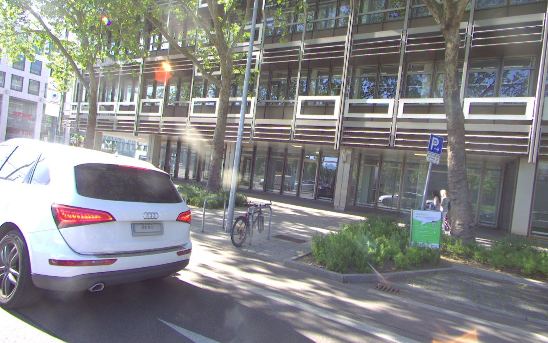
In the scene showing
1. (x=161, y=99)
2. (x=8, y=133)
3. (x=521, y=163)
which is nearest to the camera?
(x=521, y=163)

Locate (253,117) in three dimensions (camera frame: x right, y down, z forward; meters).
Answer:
(-1.17, -2.93, 18.53)

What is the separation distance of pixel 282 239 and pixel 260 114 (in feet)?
39.3

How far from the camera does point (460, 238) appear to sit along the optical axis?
9.51 meters

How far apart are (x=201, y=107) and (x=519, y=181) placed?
57.4 ft

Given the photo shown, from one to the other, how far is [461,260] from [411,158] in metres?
10.7

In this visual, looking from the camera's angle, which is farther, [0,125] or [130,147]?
[130,147]

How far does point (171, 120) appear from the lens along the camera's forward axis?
21541 mm

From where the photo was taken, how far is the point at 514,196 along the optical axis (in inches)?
524

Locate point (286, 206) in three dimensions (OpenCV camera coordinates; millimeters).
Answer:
(628, 1685, 16533)

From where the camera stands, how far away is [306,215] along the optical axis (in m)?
14.0

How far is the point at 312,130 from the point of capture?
16.6m

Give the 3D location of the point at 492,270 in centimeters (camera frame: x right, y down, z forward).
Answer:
(518, 226, 780)

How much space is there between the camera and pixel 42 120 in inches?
2481

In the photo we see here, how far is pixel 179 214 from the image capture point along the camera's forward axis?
3858mm

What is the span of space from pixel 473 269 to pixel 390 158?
1248 centimetres

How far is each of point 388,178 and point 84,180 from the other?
69.9 feet

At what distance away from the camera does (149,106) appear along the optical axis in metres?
27.1

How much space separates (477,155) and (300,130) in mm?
7958

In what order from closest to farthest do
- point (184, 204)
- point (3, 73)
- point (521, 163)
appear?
point (184, 204)
point (521, 163)
point (3, 73)

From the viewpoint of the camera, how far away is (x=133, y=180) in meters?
3.78

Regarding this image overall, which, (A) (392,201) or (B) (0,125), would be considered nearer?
(A) (392,201)

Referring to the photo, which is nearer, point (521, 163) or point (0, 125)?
point (521, 163)
